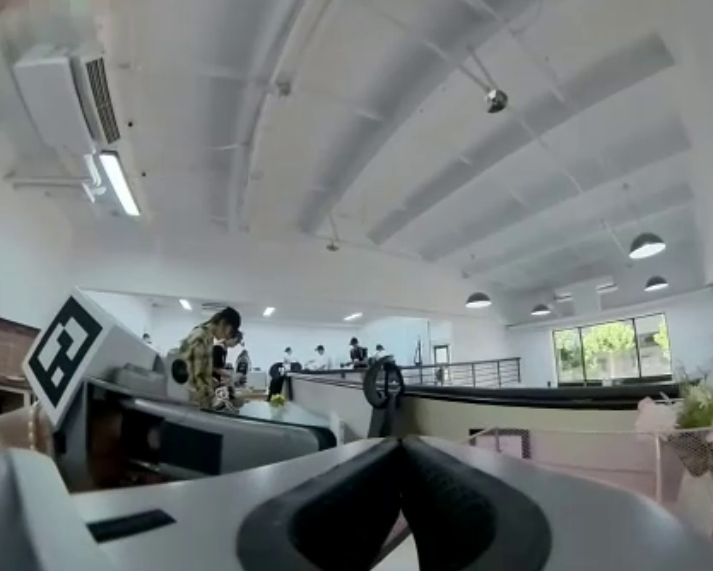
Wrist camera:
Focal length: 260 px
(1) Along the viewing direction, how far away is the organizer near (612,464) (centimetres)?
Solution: 18.0 centimetres
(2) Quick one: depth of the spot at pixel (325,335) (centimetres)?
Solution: 536.8 centimetres
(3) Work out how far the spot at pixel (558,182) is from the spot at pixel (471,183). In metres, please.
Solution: 1.432 metres
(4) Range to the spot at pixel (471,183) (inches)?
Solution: 139.9 inches
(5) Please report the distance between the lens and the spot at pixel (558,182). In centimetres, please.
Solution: 316.7 centimetres
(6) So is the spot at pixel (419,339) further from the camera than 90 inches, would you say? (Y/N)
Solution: Y
